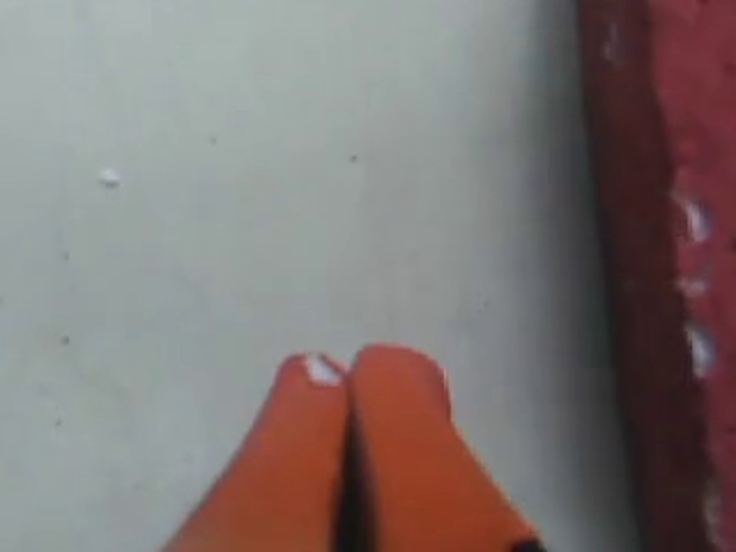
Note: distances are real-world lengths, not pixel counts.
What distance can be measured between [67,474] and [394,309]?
2.02 inches

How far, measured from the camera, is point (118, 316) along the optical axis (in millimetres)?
161

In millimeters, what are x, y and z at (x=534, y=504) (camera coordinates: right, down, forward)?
(23, 31, 161)

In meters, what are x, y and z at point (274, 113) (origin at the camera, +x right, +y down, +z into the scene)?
(-0.013, -0.023, 0.157)

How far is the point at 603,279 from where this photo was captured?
0.516 feet

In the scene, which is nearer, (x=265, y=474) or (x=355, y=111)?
(x=265, y=474)

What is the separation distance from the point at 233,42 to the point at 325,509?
3.39 inches

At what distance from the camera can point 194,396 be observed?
0.16 meters

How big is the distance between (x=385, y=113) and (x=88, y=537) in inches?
2.84

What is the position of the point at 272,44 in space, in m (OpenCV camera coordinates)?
(-0.013, -0.032, 0.156)

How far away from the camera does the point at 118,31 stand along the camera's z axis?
0.513 feet

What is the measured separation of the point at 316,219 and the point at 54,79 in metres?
0.04

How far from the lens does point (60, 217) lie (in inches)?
6.28

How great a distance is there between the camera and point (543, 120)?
15.5cm

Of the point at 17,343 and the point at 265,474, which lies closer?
the point at 265,474

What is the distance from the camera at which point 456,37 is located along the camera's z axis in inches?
6.08

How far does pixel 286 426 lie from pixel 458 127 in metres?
0.07

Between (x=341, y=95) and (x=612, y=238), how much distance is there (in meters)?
0.04

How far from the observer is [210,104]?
0.516ft

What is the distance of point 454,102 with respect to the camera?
0.510ft

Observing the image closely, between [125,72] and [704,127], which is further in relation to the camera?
[125,72]
